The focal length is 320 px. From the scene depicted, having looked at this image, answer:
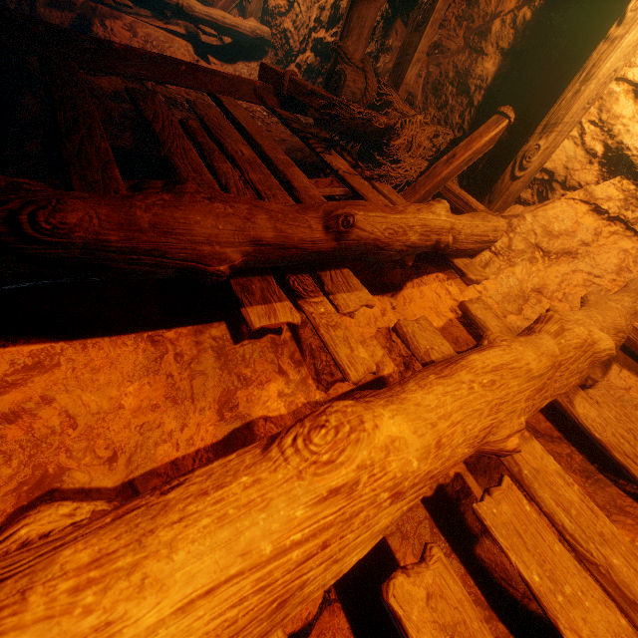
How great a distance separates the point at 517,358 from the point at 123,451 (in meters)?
1.59

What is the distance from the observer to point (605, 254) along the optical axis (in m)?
2.72

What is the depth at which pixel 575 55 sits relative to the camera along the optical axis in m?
2.57

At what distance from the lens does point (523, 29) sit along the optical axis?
3.03 metres

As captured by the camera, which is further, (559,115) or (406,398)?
(559,115)

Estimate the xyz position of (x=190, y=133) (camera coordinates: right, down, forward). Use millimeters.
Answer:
(-984, -1427, 2449)

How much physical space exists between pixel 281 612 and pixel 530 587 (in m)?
0.95

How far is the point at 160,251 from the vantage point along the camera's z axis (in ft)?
3.85

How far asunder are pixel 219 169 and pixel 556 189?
3002 mm

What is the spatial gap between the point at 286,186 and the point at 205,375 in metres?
1.54

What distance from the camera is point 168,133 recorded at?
2285mm

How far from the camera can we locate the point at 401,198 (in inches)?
118

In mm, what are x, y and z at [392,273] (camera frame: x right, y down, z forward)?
(575, -356, 2502)

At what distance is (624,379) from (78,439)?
330 cm

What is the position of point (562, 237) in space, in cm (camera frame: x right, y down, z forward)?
(210, -70, 274)

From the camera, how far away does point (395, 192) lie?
3.04 meters

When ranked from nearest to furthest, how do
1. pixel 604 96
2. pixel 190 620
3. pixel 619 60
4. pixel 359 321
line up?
pixel 190 620
pixel 359 321
pixel 619 60
pixel 604 96

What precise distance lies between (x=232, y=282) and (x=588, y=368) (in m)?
1.80

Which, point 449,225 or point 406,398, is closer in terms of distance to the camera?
point 406,398

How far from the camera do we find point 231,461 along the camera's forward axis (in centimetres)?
71

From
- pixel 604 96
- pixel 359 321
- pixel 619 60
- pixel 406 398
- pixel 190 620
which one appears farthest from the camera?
pixel 604 96

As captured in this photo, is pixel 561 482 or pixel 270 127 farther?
pixel 270 127

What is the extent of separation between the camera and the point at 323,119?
4000 millimetres
